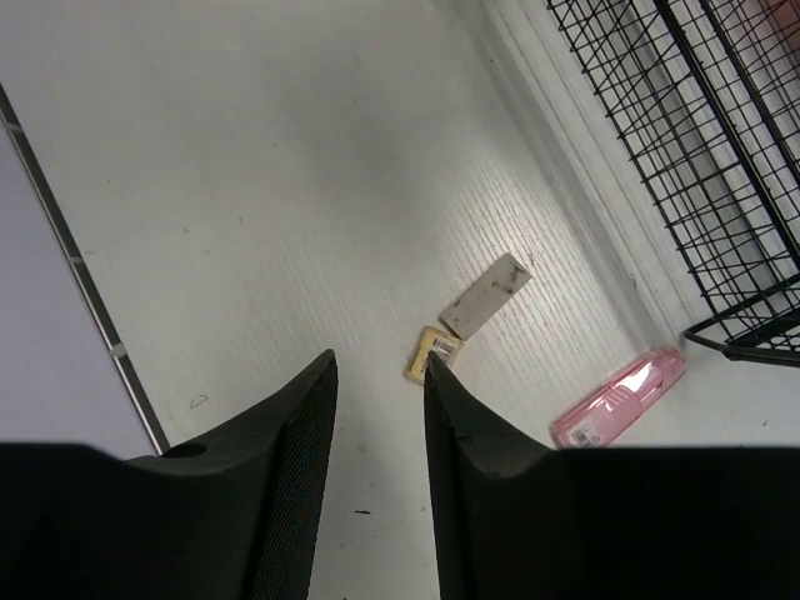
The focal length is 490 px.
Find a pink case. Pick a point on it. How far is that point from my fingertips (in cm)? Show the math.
Where the fingertips would meet: at (379, 361), depth ≈ 14.9 cm
Pink case: at (620, 400), depth ≈ 27.4 cm
Forward = object depth - fingertip depth = 27.4 - 14.9 = 12.5 cm
Right of the fingertips ≈ 13.0 cm
Down from the fingertips ≈ 3.6 cm
Distance = sqrt(forward^2 + right^2 + down^2) = sqrt(12.5^2 + 13.0^2 + 3.6^2) = 18.4 cm
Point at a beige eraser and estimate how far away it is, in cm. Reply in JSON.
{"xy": [434, 340], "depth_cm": 28.4}
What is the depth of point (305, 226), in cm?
29.8
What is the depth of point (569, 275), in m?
0.289
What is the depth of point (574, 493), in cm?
3.2
